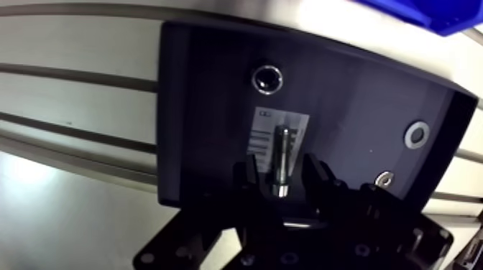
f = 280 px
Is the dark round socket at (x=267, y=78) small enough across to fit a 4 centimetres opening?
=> Yes.
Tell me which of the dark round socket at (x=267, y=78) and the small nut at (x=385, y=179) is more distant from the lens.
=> small nut
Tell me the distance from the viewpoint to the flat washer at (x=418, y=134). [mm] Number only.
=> 175
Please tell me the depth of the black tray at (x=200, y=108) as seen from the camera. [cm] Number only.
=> 18
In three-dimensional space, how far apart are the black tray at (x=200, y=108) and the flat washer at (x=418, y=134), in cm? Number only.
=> 16
